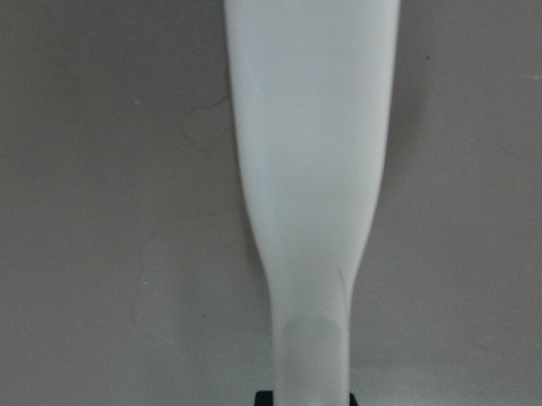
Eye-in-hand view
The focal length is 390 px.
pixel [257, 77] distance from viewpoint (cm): 14.6
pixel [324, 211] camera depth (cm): 16.2
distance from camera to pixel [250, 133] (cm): 15.5
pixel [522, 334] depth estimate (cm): 22.0
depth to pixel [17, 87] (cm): 15.7
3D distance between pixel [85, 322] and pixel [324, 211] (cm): 14.4
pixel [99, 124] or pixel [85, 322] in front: pixel [99, 124]
